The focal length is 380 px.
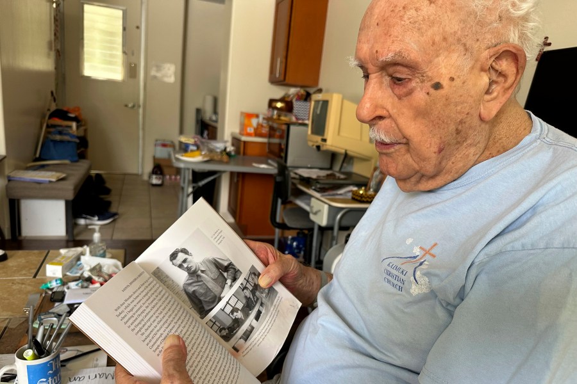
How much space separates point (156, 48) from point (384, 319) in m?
5.52

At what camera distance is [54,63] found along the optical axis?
4.58 metres

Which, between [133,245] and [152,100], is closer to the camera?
[133,245]

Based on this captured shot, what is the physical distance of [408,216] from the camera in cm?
75

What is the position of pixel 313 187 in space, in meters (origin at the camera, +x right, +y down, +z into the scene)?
(0.17, -0.03, 2.47)

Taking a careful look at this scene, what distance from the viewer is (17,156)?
9.77 feet

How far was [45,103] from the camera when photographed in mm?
4027

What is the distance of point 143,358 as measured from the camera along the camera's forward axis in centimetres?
56

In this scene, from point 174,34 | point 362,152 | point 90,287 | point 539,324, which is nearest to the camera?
point 539,324

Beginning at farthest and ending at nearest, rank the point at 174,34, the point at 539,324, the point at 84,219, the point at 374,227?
the point at 174,34, the point at 84,219, the point at 374,227, the point at 539,324

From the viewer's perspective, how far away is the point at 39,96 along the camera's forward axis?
3684mm

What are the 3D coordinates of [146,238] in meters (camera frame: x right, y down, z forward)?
(-1.20, 0.39, 3.20)

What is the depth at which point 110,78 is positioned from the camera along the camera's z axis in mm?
5340

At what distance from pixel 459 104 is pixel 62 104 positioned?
5.80m

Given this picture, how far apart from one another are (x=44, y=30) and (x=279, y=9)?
2416 mm

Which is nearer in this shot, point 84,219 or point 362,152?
point 362,152

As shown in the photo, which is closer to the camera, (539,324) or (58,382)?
(539,324)

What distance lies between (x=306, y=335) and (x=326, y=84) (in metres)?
2.98

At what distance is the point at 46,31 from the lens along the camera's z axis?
13.0 ft

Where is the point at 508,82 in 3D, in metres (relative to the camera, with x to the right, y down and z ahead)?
(0.34, -0.17, 0.59)

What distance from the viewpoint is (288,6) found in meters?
3.40

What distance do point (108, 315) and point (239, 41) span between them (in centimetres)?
361

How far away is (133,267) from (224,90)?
3.59 m
